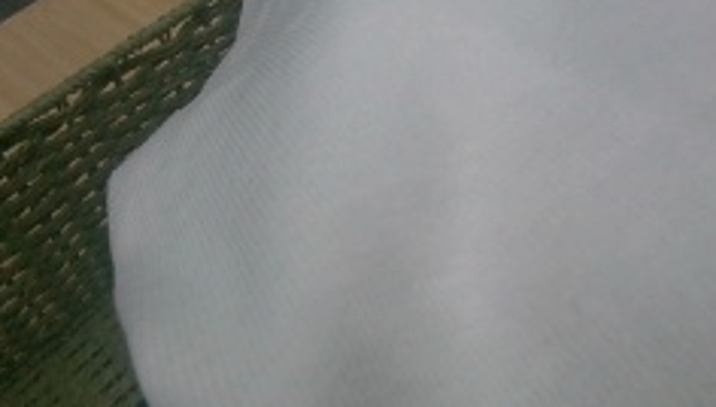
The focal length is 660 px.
the surface at (535, 393) camera distance: 5.8 centimetres
the surface at (104, 126) observed depth: 29.4 centimetres
the surface at (25, 110) z distance from camera: 26.5 centimetres
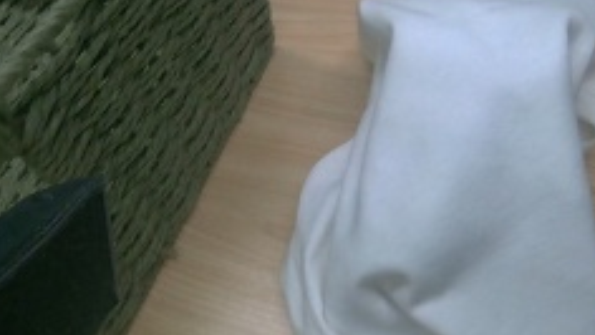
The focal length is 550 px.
the surface at (79, 321) camera distance: 8.1 centimetres
the surface at (545, 258) observed depth: 17.5 centimetres
the surface at (132, 280) z distance from camera: 22.3 centimetres
